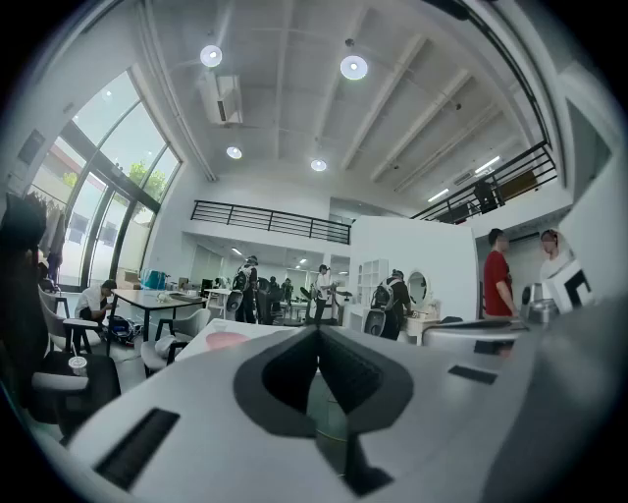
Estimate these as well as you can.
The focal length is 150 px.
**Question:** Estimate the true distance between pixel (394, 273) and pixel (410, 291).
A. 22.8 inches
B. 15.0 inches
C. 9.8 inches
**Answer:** A. 22.8 inches

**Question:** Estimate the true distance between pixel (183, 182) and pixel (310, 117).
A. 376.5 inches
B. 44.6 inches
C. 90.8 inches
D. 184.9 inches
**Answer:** D. 184.9 inches

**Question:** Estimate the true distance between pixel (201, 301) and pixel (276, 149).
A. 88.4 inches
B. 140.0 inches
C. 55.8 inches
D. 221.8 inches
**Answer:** D. 221.8 inches

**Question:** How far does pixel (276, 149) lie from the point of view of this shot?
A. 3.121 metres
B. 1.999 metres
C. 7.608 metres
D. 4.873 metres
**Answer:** D. 4.873 metres

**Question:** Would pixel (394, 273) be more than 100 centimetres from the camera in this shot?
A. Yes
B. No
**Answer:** A. Yes

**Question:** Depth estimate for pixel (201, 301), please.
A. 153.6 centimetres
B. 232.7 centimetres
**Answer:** A. 153.6 centimetres

